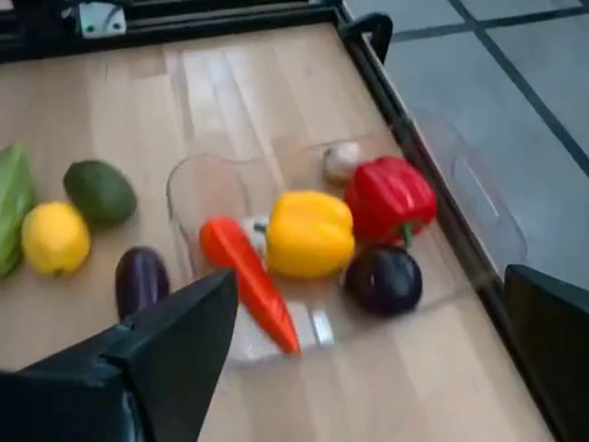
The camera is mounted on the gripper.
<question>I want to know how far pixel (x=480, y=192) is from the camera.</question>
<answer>~43.9cm</answer>
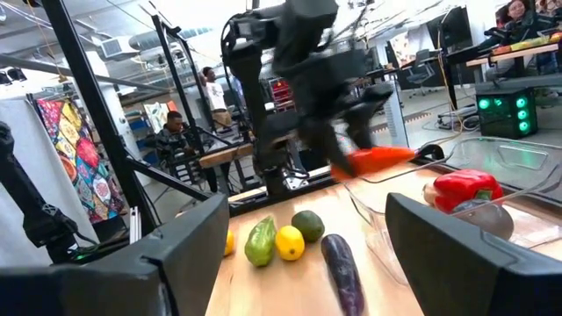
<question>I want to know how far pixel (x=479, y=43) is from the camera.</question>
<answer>~349.9cm</answer>
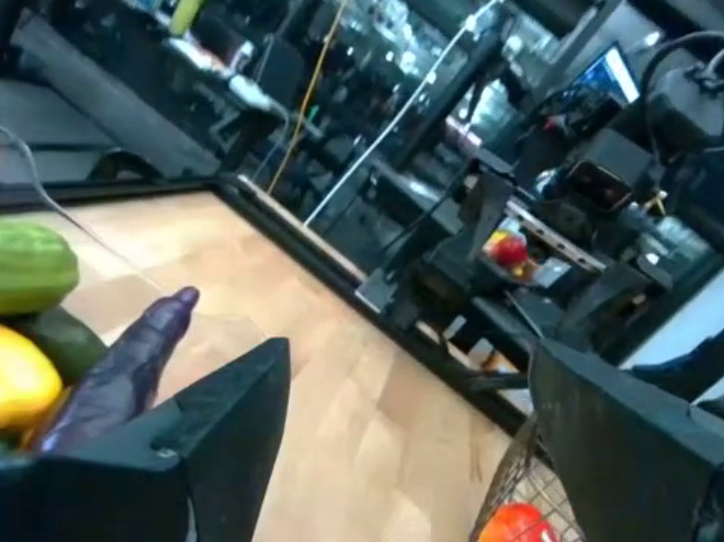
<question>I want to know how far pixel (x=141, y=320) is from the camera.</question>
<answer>~28.5cm</answer>
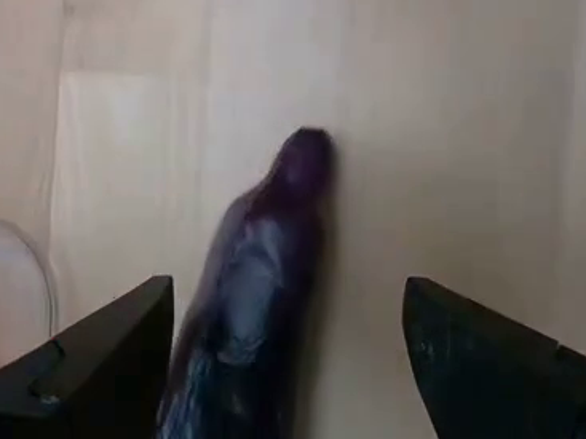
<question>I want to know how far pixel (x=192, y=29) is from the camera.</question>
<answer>~14.4cm</answer>
